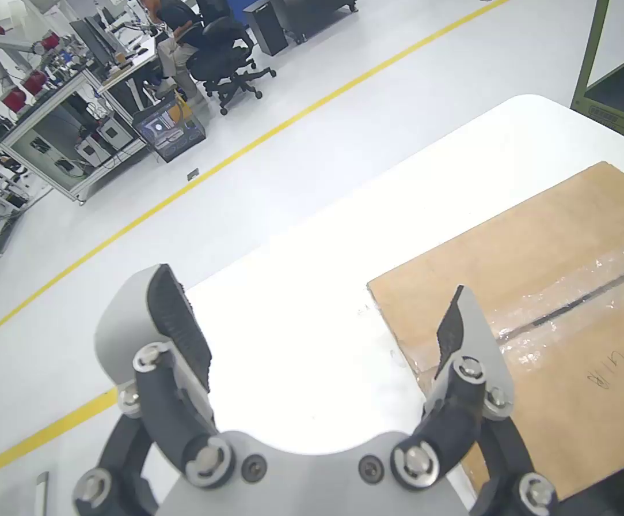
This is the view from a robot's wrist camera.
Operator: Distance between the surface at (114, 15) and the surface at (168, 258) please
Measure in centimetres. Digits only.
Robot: 532.3
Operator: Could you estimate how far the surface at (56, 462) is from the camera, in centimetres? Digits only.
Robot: 129.1
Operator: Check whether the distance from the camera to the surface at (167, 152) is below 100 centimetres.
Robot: No
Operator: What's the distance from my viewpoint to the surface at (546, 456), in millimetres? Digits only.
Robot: 182
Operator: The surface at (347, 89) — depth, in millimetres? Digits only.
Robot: 2157
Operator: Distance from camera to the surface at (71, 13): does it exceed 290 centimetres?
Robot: Yes
